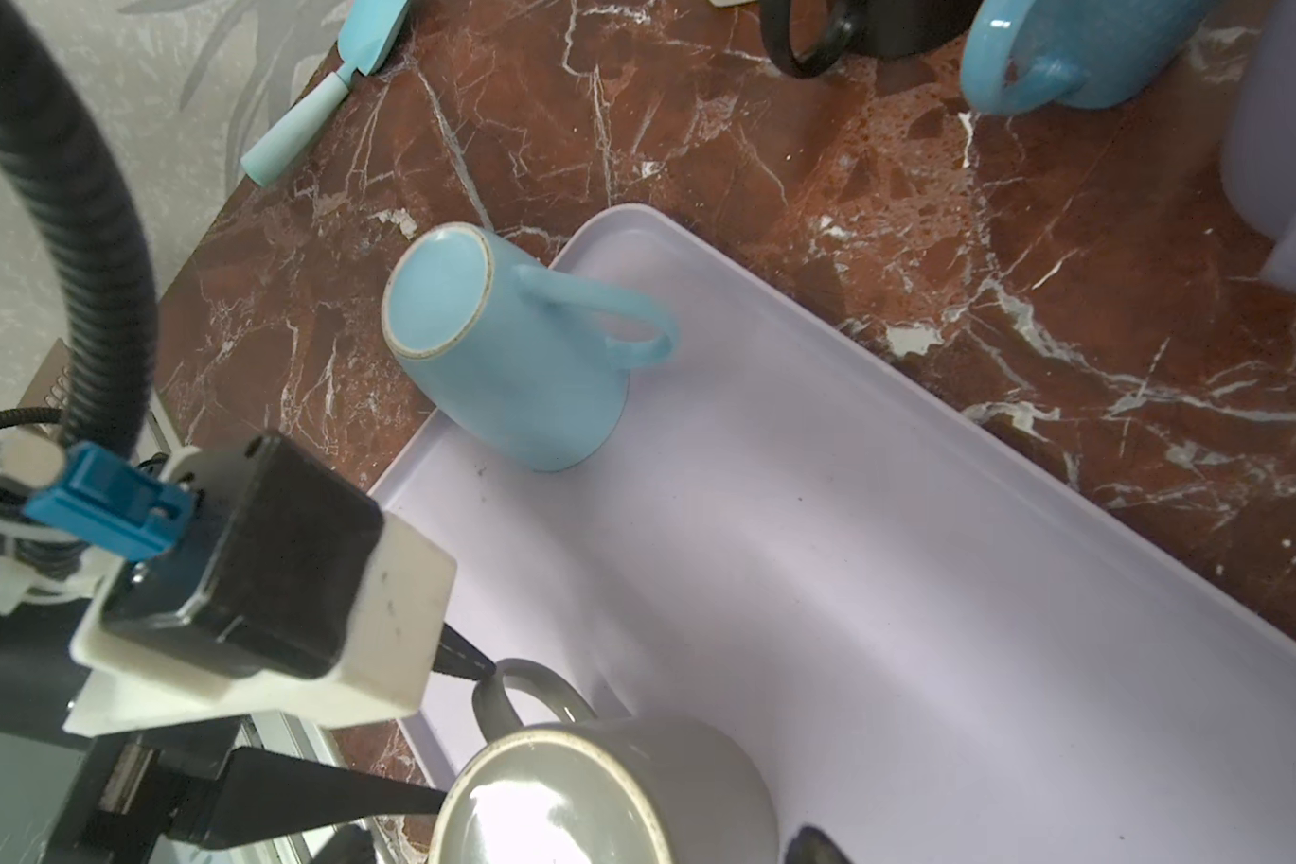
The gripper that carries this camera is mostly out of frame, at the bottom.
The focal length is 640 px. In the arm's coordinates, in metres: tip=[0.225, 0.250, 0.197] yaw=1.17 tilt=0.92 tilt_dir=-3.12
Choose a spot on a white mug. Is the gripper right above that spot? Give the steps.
White mug: pixel (603, 849)
Spot straight below the gripper: (788, 776)
Error right in the image ≈ -0.027 m
Error up in the image ≈ -0.010 m
Image right, in the arm's axes = (cos(yaw), sin(yaw)) = (cos(1.17), sin(1.17)) = (0.390, 0.921)
Image up, in the arm's axes = (-sin(yaw), cos(yaw)) = (-0.921, 0.390)
Move = error right × image right + error up × image up = -0.027 × (0.390, 0.921) + (-0.010) × (-0.921, 0.390) = (-0.001, -0.029) m
New position = tip + move = (0.225, 0.250) + (-0.001, -0.029) = (0.224, 0.221) m
Distance to move = √((-0.001)² + (-0.029)²) = 0.029 m
Lined up (within 0.02 m)? 0.029 ≥ 0.02, so no
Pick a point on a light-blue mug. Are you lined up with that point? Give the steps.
Light-blue mug: pixel (502, 344)
Spot straight below the gripper: (788, 776)
Error right in the image ≈ -0.076 m
Error up in the image ≈ 0.153 m
Image right, in the arm's axes = (cos(yaw), sin(yaw)) = (cos(1.17), sin(1.17)) = (0.390, 0.921)
Image up, in the arm's axes = (-sin(yaw), cos(yaw)) = (-0.921, 0.390)
Move = error right × image right + error up × image up = -0.076 × (0.390, 0.921) + 0.153 × (-0.921, 0.390) = (-0.171, -0.010) m
New position = tip + move = (0.225, 0.250) + (-0.171, -0.010) = (0.054, 0.240) m
Distance to move = √((-0.171)² + (-0.010)²) = 0.171 m
Lined up (within 0.02 m)? 0.171 ≥ 0.02, so no
